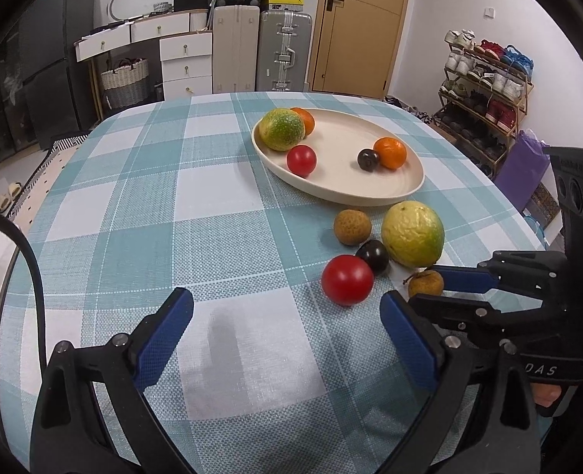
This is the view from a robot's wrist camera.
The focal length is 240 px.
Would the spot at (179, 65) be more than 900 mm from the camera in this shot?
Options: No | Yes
Yes
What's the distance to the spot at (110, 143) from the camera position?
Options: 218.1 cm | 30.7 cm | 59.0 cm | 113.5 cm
30.7 cm
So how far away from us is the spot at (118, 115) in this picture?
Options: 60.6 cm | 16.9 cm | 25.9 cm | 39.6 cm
39.6 cm
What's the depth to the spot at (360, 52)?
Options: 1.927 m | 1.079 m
1.927 m
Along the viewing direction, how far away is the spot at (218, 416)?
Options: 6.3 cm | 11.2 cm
11.2 cm
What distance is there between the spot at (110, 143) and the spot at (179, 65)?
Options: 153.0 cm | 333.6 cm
153.0 cm
